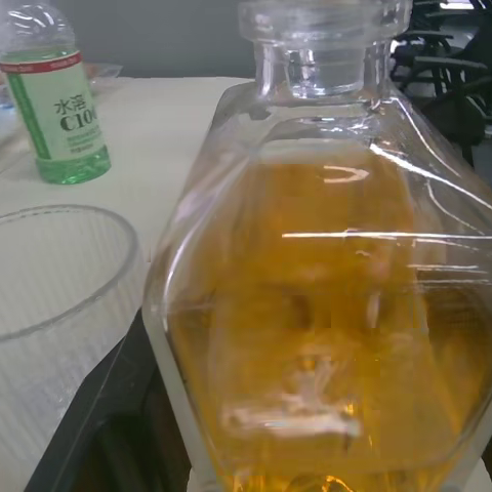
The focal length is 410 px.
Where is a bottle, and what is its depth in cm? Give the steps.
Location: (32, 36)
Opposite edges: (14, 102), (85, 77)
Apparent size = √((85 − 14)² + (102 − 77)²) = 75 px
Real size ≈ 5.8 cm
Depth = focal length × real size / apparent size = 410 × 5.8 / 75 = 31.7 cm
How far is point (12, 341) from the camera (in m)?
0.101
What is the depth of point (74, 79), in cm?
33.0
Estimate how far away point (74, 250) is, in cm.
15.2
